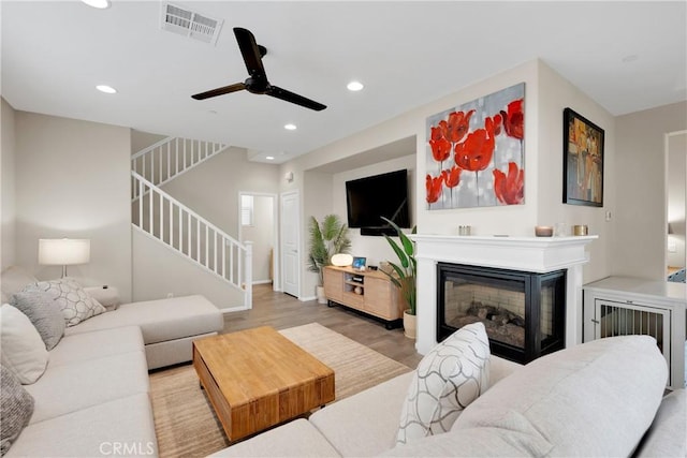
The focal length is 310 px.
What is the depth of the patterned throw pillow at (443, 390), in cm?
98.2
